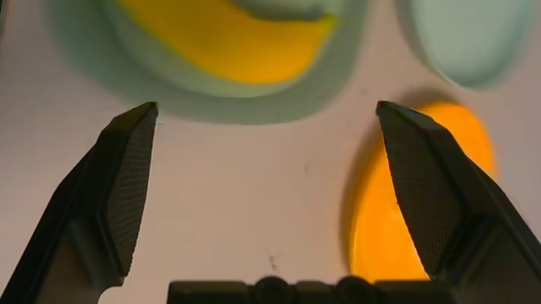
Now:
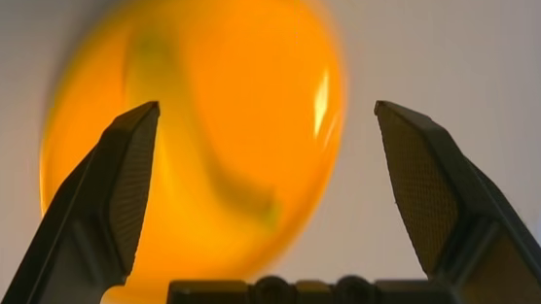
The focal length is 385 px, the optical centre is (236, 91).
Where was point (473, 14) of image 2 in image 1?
out of view
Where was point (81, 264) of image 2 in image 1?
on the gripper
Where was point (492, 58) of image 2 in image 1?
out of view
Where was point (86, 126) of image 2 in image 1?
[371, 202]
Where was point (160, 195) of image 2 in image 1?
[395, 256]
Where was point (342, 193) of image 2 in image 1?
hidden
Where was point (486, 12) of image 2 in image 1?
out of view
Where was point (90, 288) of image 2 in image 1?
on the gripper
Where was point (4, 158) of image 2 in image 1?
[328, 216]
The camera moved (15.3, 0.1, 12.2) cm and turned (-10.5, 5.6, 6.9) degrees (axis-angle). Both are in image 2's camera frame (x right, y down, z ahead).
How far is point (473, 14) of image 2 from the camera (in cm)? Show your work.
In image 1: out of view, so can't triangulate
Estimated depth ≈ 35.2 cm
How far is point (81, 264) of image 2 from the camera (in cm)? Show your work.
In image 1: it moves with the camera, so can't triangulate
Estimated depth ≈ 8.0 cm
